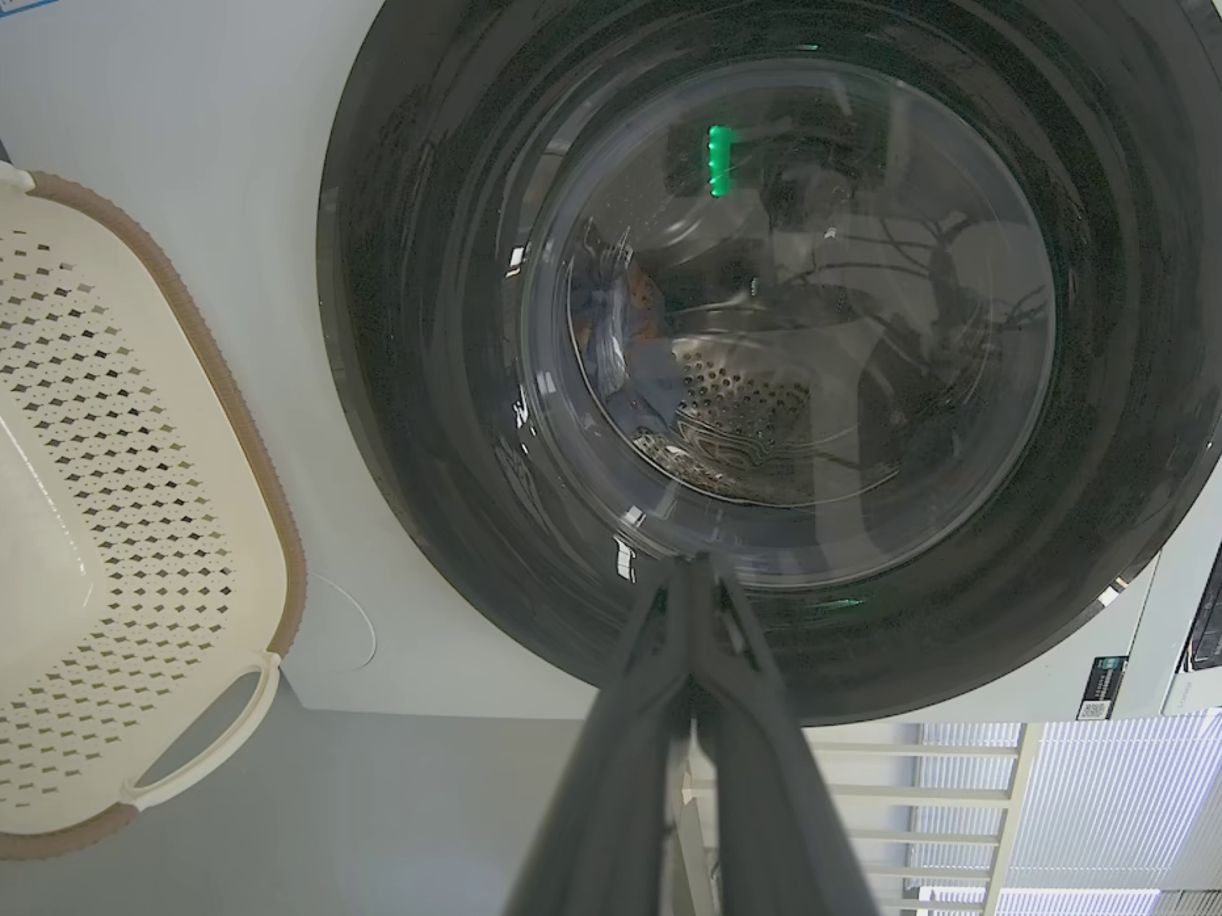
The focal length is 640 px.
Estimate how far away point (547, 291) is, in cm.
35.7
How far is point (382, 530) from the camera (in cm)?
43.6
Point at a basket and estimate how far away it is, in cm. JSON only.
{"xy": [88, 579], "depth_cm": 39.5}
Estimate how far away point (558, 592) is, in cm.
38.9
